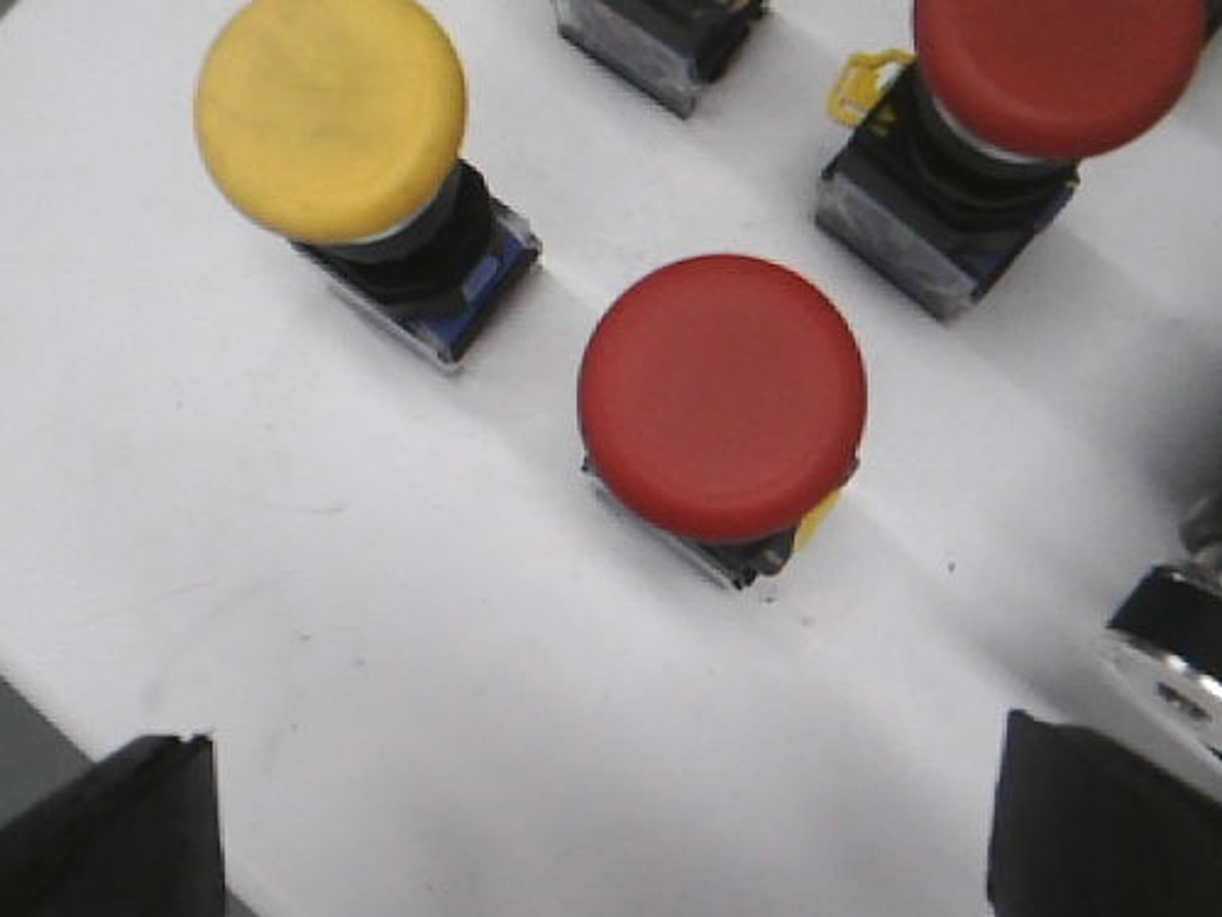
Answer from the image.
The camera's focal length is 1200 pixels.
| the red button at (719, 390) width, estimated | 3.7 cm |
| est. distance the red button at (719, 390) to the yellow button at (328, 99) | 6.7 cm |
